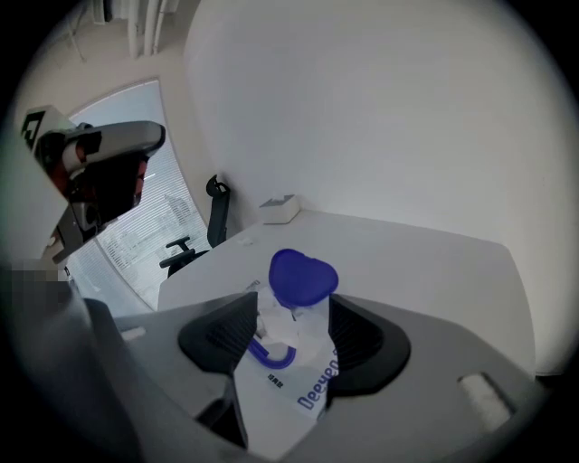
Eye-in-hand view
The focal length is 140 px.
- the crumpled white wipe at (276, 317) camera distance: 141mm
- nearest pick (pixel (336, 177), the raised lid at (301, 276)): the raised lid at (301, 276)
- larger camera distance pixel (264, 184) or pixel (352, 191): pixel (264, 184)
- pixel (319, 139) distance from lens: 348mm
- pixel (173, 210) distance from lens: 1134mm
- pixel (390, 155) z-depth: 249mm
